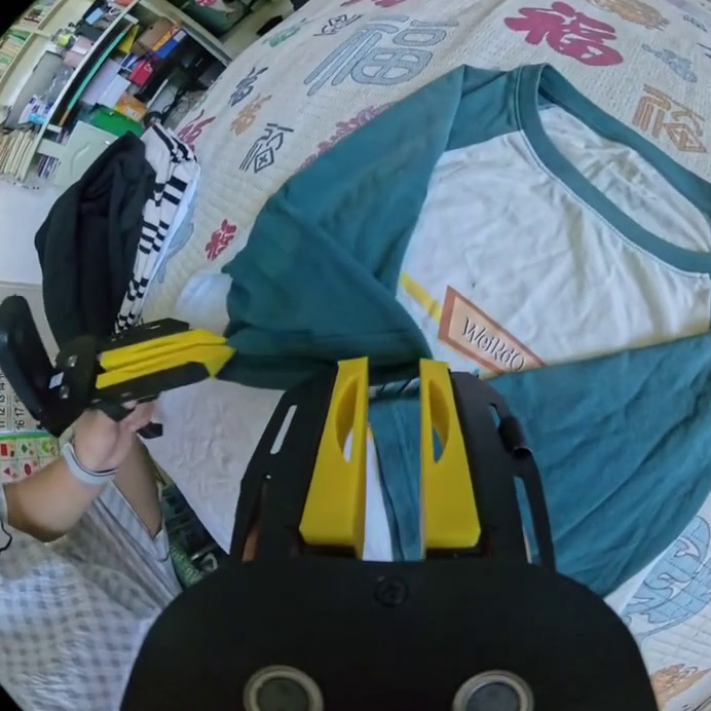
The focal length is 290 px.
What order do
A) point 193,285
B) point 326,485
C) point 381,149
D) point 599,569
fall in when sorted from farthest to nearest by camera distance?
point 193,285, point 381,149, point 599,569, point 326,485

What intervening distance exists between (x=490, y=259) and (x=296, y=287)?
0.133 meters

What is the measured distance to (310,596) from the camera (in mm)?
42

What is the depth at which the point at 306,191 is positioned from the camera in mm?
209

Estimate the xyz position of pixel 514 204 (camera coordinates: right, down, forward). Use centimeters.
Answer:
(9.9, -9.9, 15.3)

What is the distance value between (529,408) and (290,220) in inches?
8.42

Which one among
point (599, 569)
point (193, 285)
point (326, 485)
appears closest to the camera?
point (326, 485)

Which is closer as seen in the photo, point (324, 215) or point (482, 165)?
point (482, 165)

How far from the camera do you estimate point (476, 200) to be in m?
0.164

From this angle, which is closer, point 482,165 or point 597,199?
point 597,199

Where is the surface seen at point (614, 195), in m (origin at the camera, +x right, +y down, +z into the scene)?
(0.163, -0.108, 0.120)

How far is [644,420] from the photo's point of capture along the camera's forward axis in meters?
0.107

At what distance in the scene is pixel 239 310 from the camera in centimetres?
22.9

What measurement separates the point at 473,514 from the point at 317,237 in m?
0.191

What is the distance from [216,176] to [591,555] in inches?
19.82

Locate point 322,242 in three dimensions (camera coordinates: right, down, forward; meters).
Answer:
(-0.025, -0.078, 0.194)

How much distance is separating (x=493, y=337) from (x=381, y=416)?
3.38 inches

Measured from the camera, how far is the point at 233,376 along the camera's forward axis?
0.234m

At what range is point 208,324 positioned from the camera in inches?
10.97

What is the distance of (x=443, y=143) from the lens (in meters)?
0.167

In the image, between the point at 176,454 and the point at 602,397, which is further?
the point at 176,454

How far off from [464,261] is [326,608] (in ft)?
0.594

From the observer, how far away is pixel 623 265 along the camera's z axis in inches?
4.74
